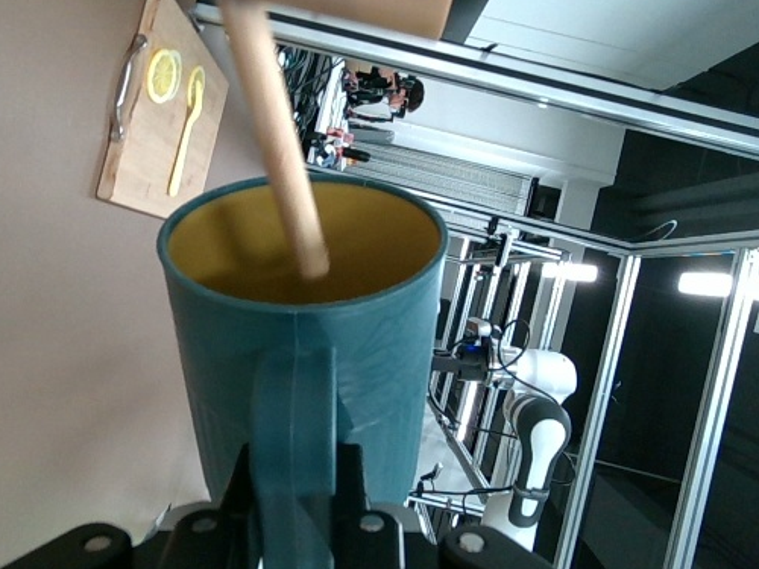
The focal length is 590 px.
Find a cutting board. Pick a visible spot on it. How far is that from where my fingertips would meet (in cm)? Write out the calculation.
Where the fingertips would meet: pixel (300, 476), depth ≈ 16.4 cm
Cutting board: pixel (138, 164), depth ≈ 66.8 cm
Ahead = object depth − fingertip depth = 66.8 − 16.4 = 50.4 cm
Right of the fingertips ≈ -21.5 cm
Down from the fingertips ≈ -16.4 cm
Straight-line distance = √(ahead² + right² + down²) = √(50.4² + (-21.5)² + (-16.4)²) = 57.2 cm
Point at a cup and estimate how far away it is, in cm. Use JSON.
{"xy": [299, 367], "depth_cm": 12.4}
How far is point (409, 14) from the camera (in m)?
0.109
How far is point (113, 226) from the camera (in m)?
0.679
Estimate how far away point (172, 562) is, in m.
0.100
